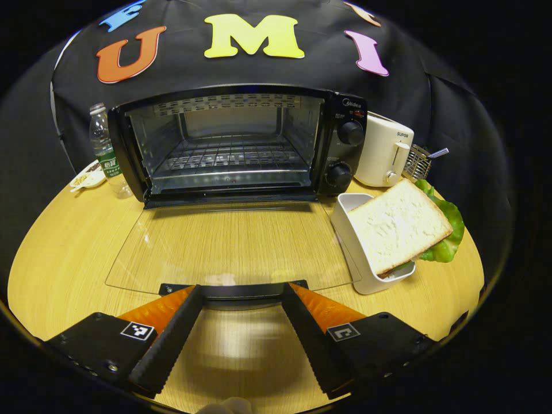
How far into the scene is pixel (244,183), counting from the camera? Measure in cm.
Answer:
Its depth is about 26.5 cm.
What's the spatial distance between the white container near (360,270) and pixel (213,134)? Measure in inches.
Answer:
Close to 16.7 in.
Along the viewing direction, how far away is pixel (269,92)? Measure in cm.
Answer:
Roughly 16.6 cm.
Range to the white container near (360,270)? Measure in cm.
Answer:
17.4 cm.
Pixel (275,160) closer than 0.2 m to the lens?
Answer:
No.
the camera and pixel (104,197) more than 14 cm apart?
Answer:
Yes.
